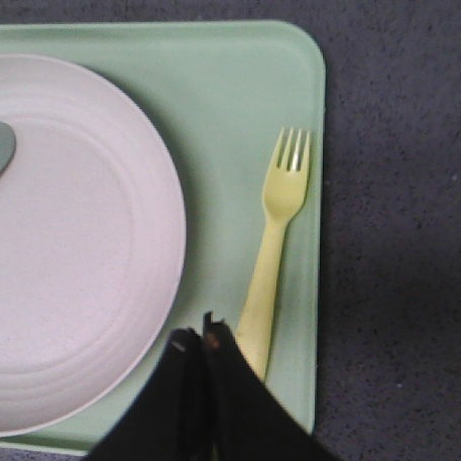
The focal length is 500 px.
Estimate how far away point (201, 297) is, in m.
0.297
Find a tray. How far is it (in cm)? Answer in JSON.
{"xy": [218, 86], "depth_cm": 31.6}
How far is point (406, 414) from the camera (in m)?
0.274
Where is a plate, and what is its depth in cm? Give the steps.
Pixel: (43, 297)
Endpoints: (28, 54), (28, 431)
Size in the image = 431 − 54 = 377 px
Real size ≈ 21.7 cm
Distance from the camera = focal length × real size ÷ size in the image = 500 × 21.7 ÷ 377 = 28.8 cm
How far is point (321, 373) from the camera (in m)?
0.283
